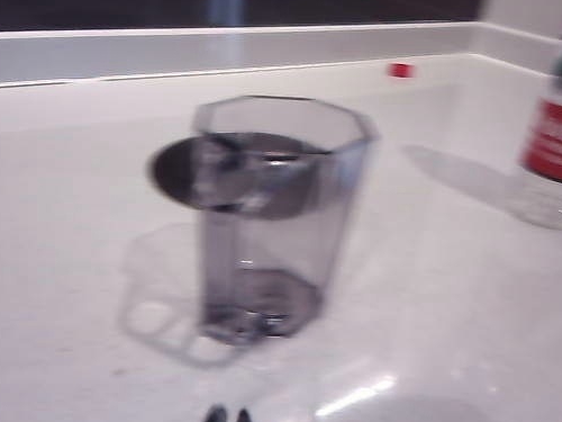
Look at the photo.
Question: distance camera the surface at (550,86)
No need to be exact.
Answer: approx. 36 centimeters

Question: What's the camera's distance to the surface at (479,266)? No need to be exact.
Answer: approx. 32 centimeters

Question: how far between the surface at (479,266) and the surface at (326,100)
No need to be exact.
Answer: approx. 35 centimeters

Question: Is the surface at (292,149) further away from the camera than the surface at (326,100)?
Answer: no

